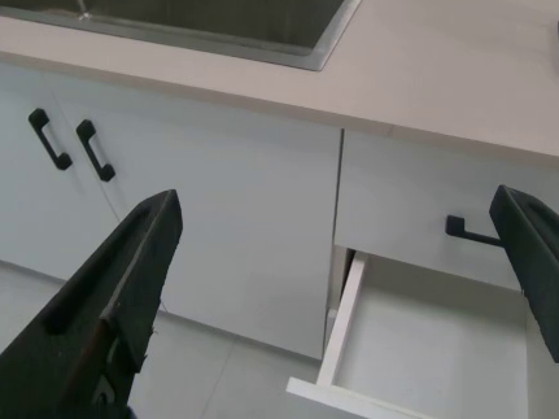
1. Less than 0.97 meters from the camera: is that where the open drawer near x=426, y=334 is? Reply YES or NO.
YES
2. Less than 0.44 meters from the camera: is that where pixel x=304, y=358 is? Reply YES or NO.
NO
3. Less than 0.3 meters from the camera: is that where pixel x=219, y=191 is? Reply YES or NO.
NO
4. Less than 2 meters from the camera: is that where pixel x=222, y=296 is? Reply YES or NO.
YES
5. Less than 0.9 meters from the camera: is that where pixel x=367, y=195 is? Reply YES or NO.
YES
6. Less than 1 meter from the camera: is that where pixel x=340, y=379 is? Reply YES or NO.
YES
